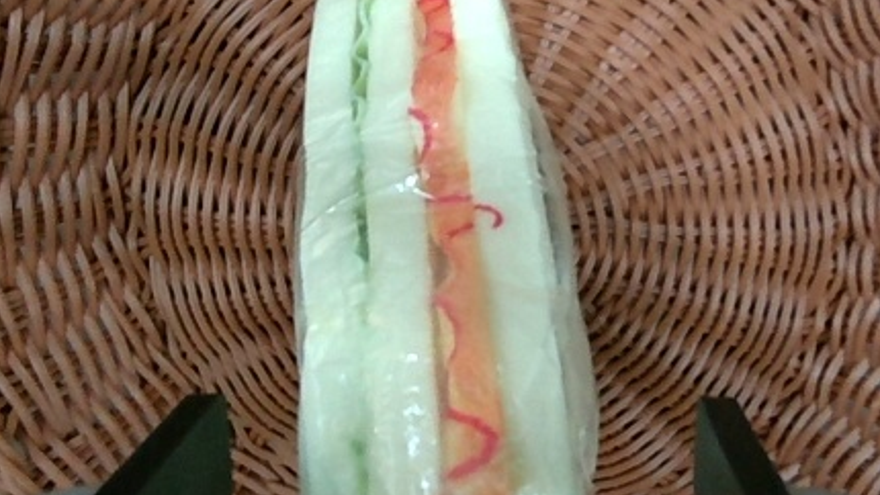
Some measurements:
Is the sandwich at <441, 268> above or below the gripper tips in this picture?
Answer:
Above.
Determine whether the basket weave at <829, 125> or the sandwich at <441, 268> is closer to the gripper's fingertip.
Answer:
The sandwich.
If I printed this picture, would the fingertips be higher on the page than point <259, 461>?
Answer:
Yes.
